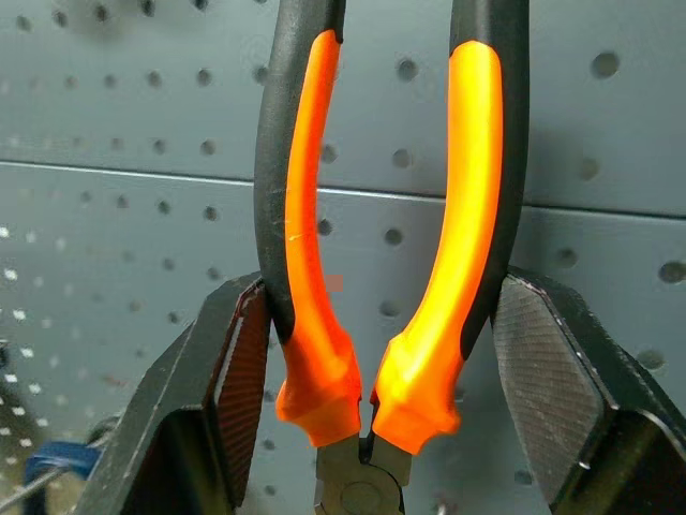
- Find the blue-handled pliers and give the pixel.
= not found
